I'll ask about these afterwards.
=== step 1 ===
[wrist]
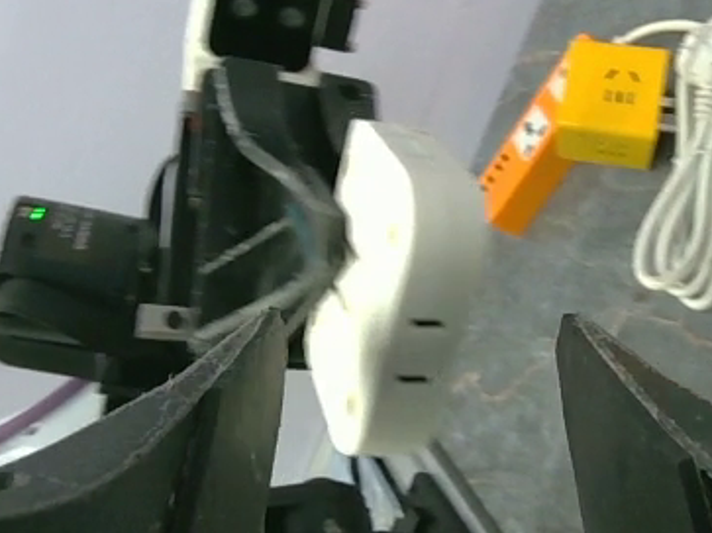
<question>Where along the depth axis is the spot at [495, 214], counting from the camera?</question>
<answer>The depth is 22.9 inches.</answer>
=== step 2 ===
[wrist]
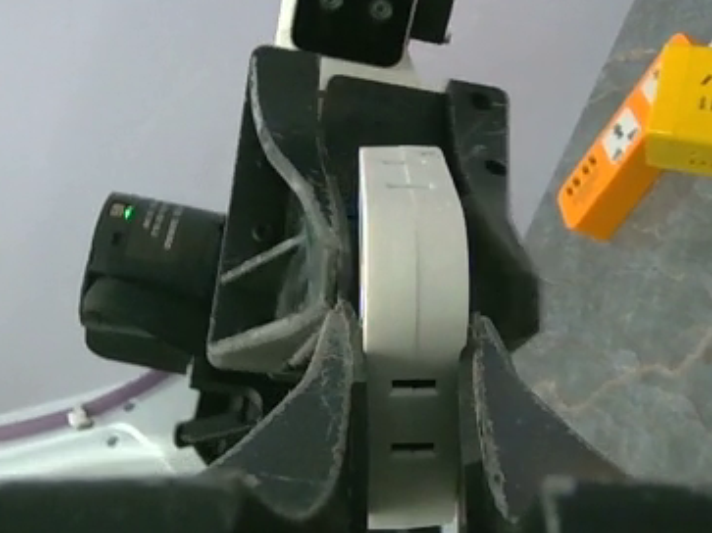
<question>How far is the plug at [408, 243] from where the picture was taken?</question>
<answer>4.8 inches.</answer>
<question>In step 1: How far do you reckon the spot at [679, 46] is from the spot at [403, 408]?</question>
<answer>About 16.6 inches apart.</answer>
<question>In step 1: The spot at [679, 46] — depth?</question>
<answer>I'd say 19.0 inches.</answer>
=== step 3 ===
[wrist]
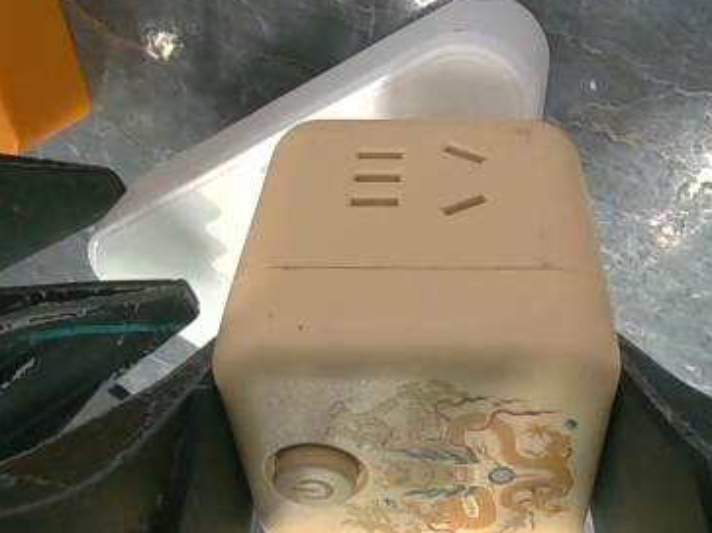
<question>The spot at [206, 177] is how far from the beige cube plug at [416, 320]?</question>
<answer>3.9 inches</answer>
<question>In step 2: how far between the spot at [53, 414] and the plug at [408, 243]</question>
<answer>12.9 inches</answer>
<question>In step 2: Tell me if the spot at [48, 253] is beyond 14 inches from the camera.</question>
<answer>yes</answer>
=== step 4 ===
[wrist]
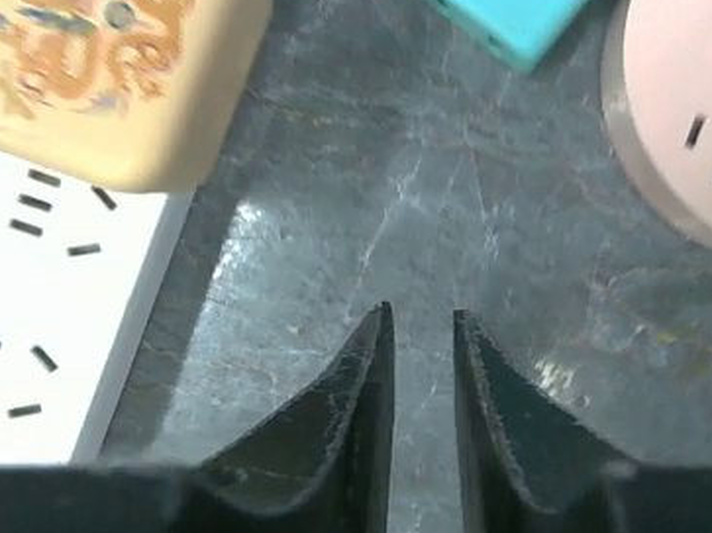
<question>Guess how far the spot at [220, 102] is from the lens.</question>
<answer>Somewhere near 6.3 inches.</answer>
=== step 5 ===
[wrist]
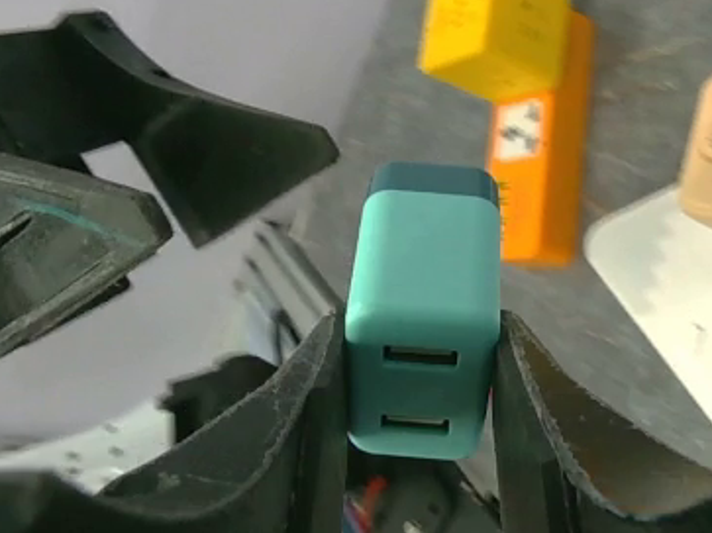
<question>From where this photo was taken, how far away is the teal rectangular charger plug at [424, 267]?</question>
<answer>Roughly 5.2 inches from the viewpoint.</answer>
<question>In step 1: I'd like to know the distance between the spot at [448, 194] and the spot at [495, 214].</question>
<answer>Around 17.7 inches.</answer>
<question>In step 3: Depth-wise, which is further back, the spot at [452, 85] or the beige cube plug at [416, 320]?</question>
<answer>The farther one is the spot at [452, 85].</answer>
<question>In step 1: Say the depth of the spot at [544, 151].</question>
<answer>Looks like 21.5 inches.</answer>
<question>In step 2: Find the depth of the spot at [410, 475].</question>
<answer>Roughly 5.1 inches.</answer>
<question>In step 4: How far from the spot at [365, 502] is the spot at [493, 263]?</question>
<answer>They're about 4.8 inches apart.</answer>
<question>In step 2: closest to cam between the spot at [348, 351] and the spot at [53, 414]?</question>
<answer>I'd say the spot at [348, 351].</answer>
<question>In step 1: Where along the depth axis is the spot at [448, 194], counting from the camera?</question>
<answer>The depth is 5.6 inches.</answer>
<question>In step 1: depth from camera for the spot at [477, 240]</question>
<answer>Close to 5.6 inches.</answer>
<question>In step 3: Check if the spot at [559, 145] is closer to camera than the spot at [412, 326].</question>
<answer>no</answer>
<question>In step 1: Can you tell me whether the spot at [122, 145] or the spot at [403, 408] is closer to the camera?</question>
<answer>The spot at [403, 408].</answer>
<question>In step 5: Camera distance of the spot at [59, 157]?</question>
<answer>Roughly 10.8 inches.</answer>
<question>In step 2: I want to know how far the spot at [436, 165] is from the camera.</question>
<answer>I'd say 5.6 inches.</answer>
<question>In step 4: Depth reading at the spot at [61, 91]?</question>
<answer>That's 5.2 inches.</answer>
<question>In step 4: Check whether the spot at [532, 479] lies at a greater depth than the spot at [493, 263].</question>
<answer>no</answer>
